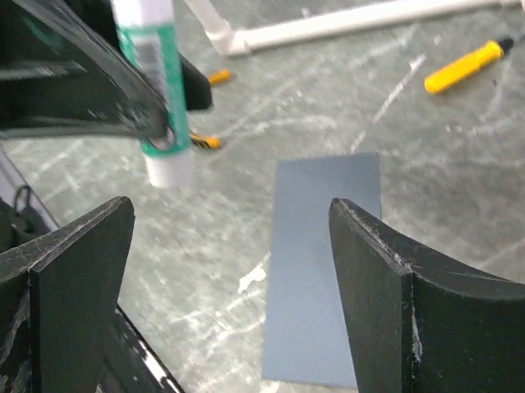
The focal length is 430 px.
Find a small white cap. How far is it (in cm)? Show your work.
Location: (168, 169)
Edge pixels: (148, 174), (193, 167)
Apparent span = √((193 - 148)² + (174 - 167)²) = 46 px
Real span ≈ 1.7 cm
Distance from the camera = focal length · real span / apparent span = 430 · 1.7 / 46 = 15.9 cm
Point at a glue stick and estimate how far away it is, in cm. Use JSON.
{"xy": [142, 0], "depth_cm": 13.9}
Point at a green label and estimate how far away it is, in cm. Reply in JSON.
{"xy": [148, 43], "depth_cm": 14.4}
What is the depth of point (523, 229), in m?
0.363
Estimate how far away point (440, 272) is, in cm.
7.9
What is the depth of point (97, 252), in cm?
11.6
